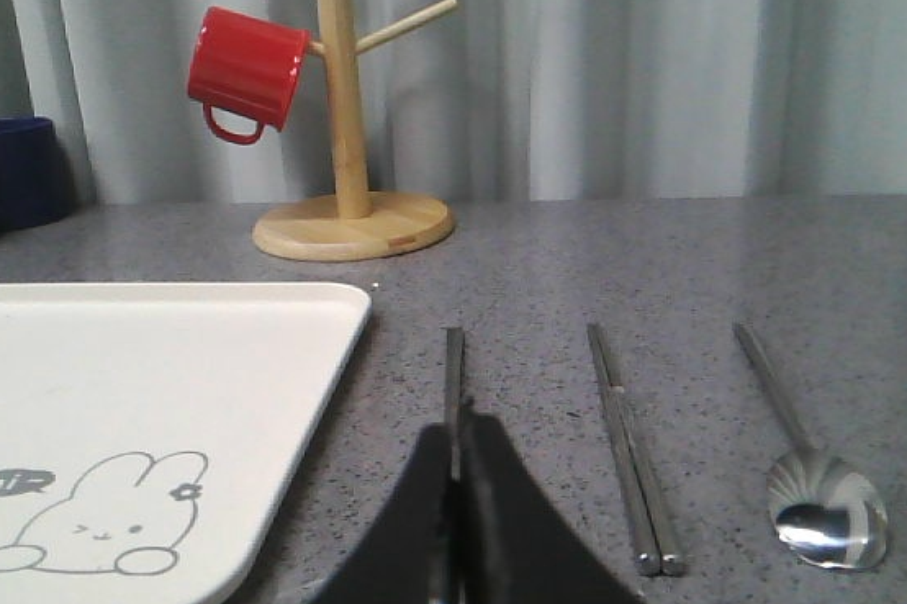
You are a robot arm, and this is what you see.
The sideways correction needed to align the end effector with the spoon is 0.125 m to the right.
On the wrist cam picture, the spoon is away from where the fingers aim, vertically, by 0.105 m down.
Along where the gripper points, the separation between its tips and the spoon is 0.129 m.
